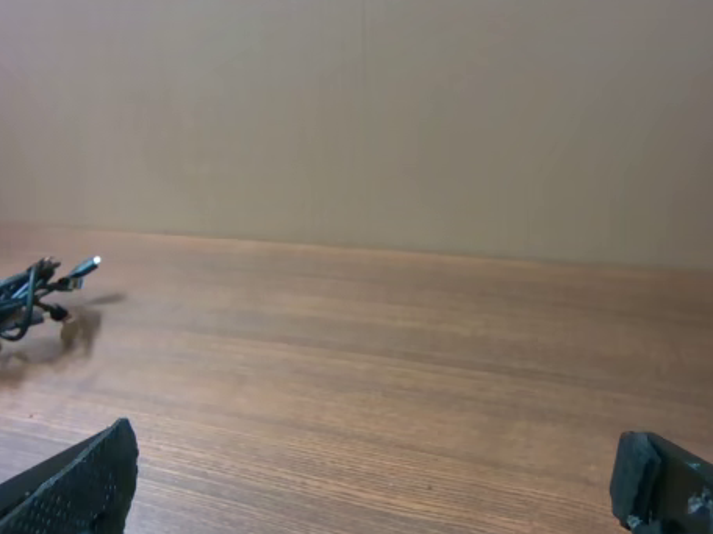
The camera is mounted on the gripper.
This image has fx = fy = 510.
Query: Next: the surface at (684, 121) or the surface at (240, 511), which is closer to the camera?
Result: Looking at the surface at (684, 121) and the surface at (240, 511), what sits nearer the lens is the surface at (240, 511).
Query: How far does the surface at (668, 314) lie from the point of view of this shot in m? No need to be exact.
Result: Relative to the camera, the surface at (668, 314) sits at a depth of 0.47 m.
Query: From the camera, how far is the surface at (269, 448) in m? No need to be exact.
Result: Along the camera's viewing axis, the surface at (269, 448) is 0.35 m out.
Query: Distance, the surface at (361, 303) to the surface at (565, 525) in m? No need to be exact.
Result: The estimated distance from the surface at (565, 525) to the surface at (361, 303) is 0.30 m.
